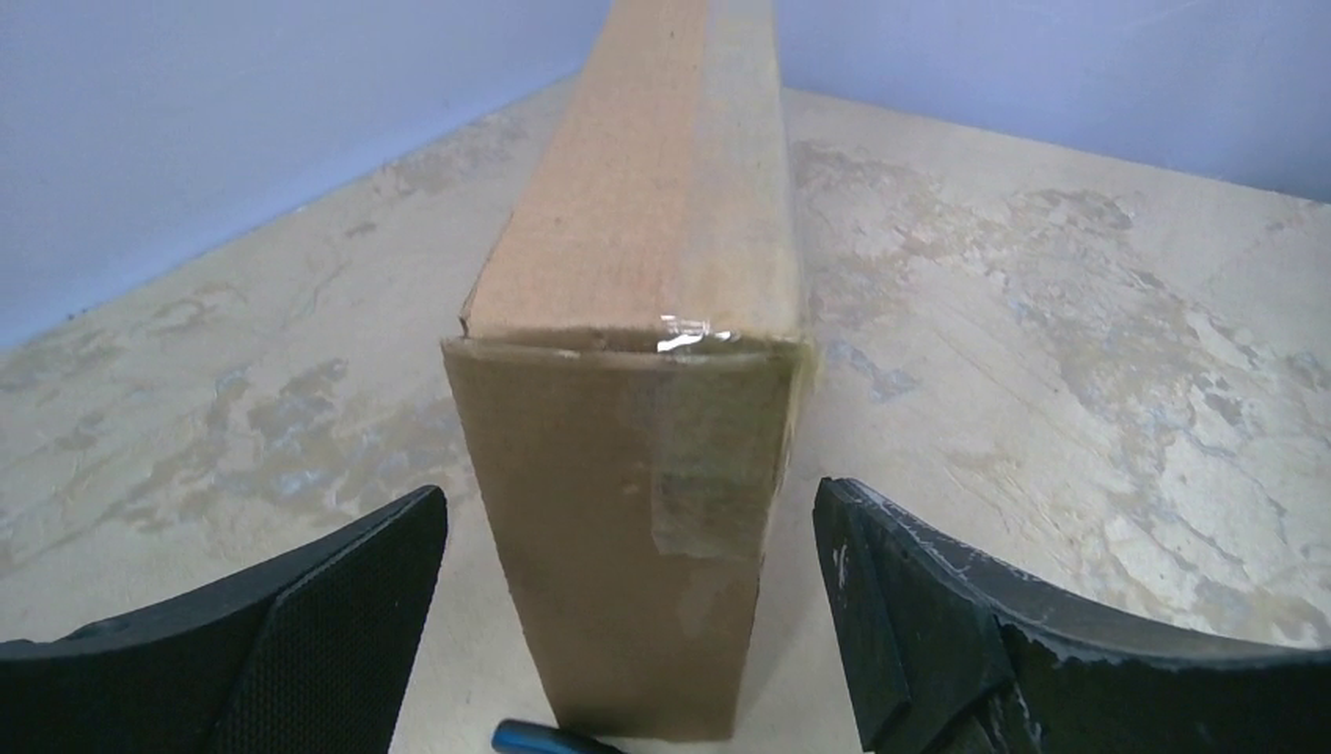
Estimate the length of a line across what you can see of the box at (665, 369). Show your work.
Physical size ≈ 6.3 cm
Opposite edges: (448, 369), (809, 369)
Apparent size = 809 - 448 = 361 px
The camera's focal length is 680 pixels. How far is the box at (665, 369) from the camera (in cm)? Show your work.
Depth = focal length × physical size / apparent size = 680 × 6.3 / 361 = 11.9 cm
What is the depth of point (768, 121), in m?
0.171
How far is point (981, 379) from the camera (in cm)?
36.4
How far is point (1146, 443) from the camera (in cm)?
32.8
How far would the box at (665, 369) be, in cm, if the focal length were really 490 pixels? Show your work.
Depth = focal length × physical size / apparent size = 490 × 6.3 / 361 = 8.6 cm
